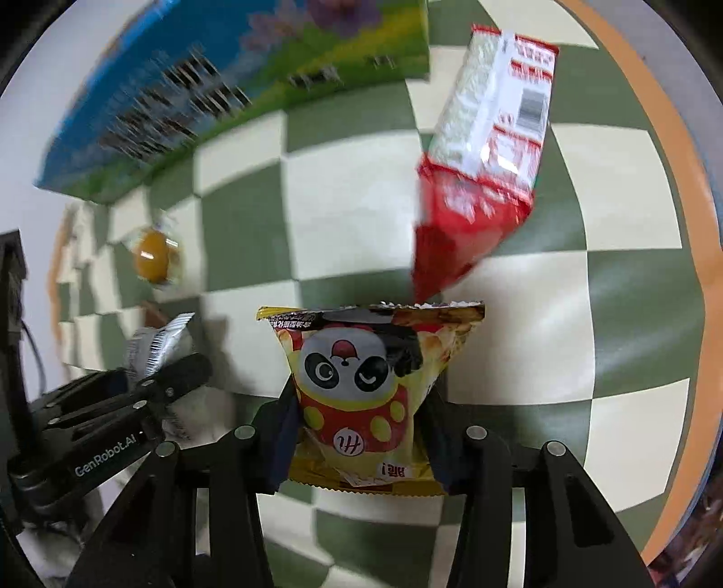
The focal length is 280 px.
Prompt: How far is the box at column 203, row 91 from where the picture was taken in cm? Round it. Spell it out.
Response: eleven centimetres

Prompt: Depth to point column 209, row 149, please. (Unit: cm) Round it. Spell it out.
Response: twenty centimetres

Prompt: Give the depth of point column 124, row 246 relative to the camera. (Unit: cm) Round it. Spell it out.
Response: twenty-four centimetres

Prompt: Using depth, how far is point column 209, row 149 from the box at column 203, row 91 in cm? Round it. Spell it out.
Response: nine centimetres

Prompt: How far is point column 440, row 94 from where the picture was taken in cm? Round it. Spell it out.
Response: fourteen centimetres

